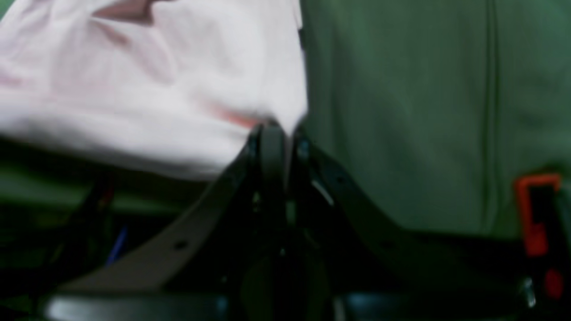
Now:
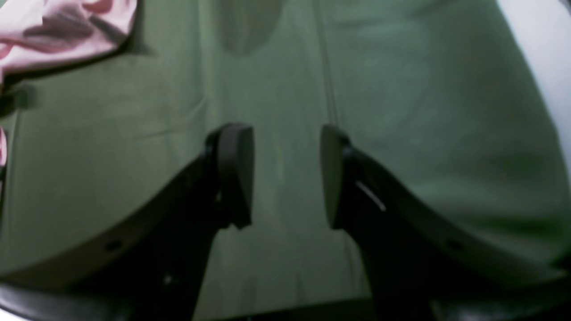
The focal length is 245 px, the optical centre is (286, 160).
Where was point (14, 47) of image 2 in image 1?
out of view
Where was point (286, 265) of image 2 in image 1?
[408, 192]
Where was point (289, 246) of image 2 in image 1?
[415, 173]
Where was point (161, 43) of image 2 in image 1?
out of view
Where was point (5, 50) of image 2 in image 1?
out of view
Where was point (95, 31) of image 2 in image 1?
out of view
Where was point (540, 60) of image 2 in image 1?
out of view
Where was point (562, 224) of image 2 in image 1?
out of view
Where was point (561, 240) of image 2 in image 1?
out of view
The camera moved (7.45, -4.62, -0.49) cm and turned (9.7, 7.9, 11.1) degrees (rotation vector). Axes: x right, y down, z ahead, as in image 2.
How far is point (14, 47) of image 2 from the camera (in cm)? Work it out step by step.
Same point in image 1: out of view, so can't triangulate
Depth ~ 29.9 cm
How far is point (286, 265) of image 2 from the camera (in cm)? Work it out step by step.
Same point in image 1: (408, 192)
Lens distortion: small
Corrected for the turn = (408, 192) rotated by (-9.7, -7.9, -11.1) degrees = (379, 212)
Parallax in x = 379 - 286 = 93 px
Pixels from centre = 379 - 286 = 93 px
Depth = (focal length * move right - pixels from centre * move ahead) / parallax = (245 * 7.45 - 93 * (-0.49)) / 93 = (1825.25 - (-45.57)) / 93 = 1870.82 / 93 = 20.1 cm
